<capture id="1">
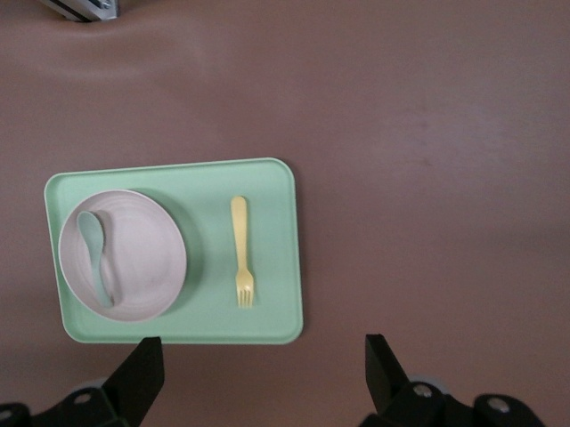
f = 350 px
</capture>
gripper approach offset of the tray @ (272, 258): 32.0 centimetres
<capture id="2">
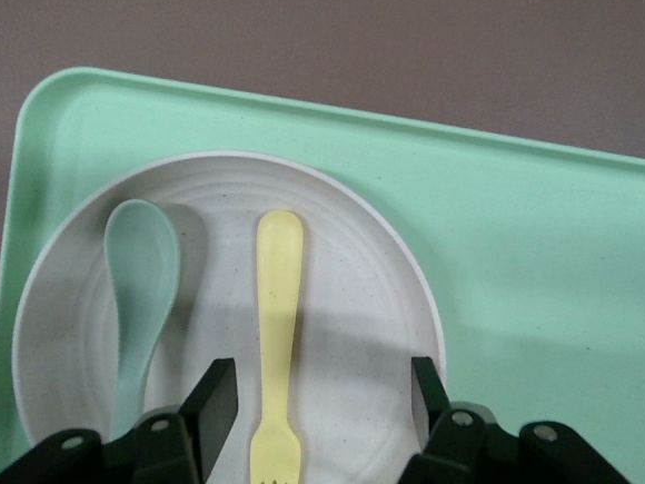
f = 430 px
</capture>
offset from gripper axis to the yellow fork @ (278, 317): 2.4 centimetres left and 0.7 centimetres up
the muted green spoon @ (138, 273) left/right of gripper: Left
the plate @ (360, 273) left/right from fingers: 1.6 centimetres right
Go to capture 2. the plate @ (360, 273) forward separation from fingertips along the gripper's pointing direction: 5.2 centimetres
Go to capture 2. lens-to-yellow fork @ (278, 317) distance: 20.7 centimetres
